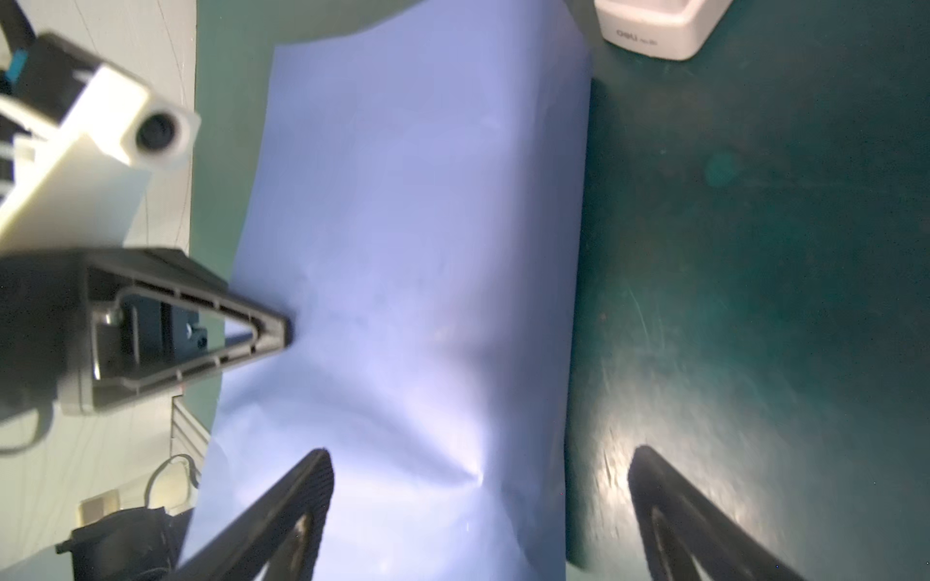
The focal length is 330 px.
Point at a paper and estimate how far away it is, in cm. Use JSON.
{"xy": [408, 245], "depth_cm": 13.2}
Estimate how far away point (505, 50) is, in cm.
12.8
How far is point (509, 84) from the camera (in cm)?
12.7
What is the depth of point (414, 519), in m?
0.133
